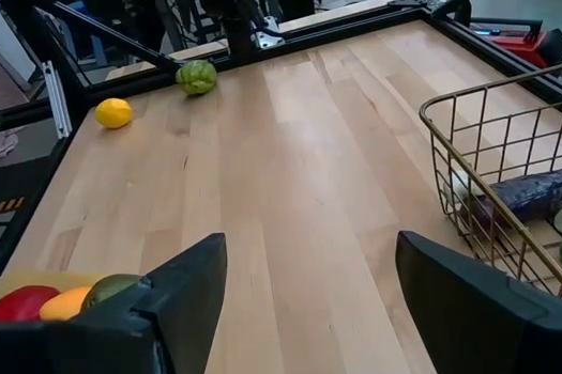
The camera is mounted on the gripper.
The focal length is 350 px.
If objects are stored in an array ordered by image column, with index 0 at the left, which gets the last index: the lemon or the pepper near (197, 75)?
The pepper
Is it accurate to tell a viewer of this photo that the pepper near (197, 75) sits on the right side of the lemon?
Yes
